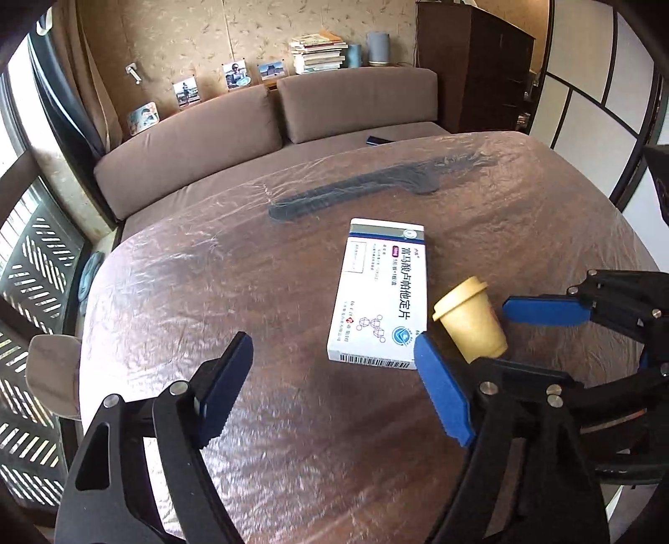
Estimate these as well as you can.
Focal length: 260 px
**Question:** What's the z-distance of the spot at x=212, y=149 from the camera?
[1] 0.96 metres
[2] 0.26 metres
[3] 0.50 metres
[4] 1.85 metres
**Answer:** [1] 0.96 metres

**Question:** Tell me whether the spot at x=486, y=122 is closer to the camera than the spot at x=237, y=205.
[1] No
[2] Yes
**Answer:** [1] No

**Question:** Quick one: depth of the spot at x=173, y=391?
[1] 0.07 metres
[2] 0.03 metres
[3] 0.04 metres
**Answer:** [1] 0.07 metres

**Question:** Give me the difference in range between the spot at x=190, y=209 and the spot at x=310, y=318, the first being farther.
[1] 0.04 metres
[2] 0.08 metres
[3] 0.13 metres
[4] 0.03 metres
**Answer:** [2] 0.08 metres

**Question:** Can you tell how far the spot at x=373, y=56 is from the camera?
[1] 1.09 metres
[2] 3.39 metres
[3] 1.59 metres
[4] 2.32 metres
**Answer:** [1] 1.09 metres

